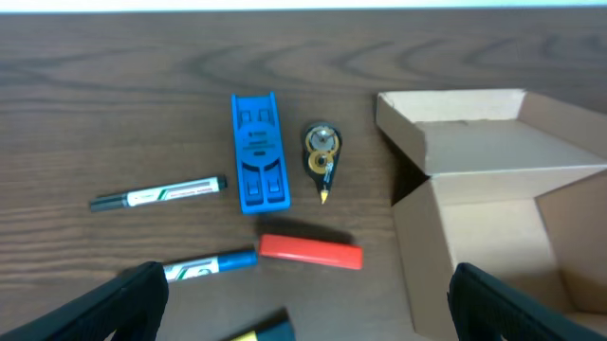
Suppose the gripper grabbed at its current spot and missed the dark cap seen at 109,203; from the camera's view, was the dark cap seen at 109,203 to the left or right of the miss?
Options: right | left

left

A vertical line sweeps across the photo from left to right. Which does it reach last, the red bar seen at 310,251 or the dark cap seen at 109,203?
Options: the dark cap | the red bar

the red bar

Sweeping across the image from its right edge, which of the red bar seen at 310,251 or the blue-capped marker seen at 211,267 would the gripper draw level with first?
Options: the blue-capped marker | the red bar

the red bar

